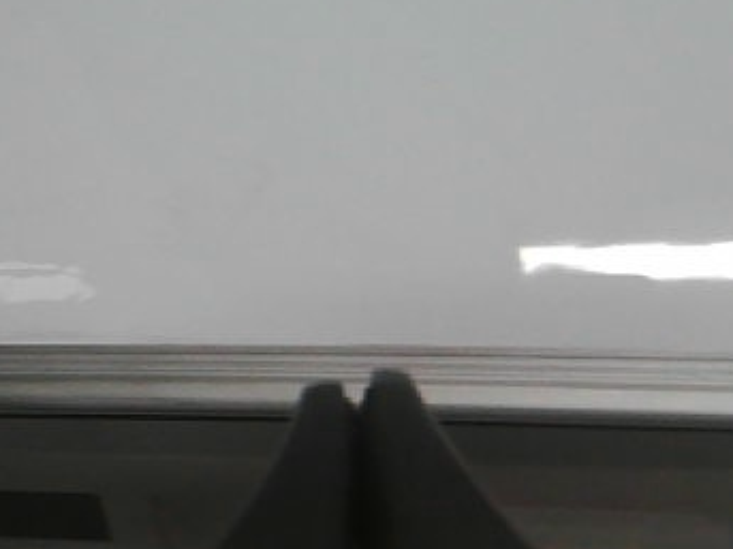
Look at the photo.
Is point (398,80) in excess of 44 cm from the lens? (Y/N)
N
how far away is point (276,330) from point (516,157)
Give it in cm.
8.9 cm
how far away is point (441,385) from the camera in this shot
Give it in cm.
30.5 cm
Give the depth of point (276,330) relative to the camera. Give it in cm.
32.1 cm
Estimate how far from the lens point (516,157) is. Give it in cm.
30.4 cm
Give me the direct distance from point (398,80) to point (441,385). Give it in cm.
9.1 cm
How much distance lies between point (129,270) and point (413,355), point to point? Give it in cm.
9.5 cm
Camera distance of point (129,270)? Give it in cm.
33.3 cm
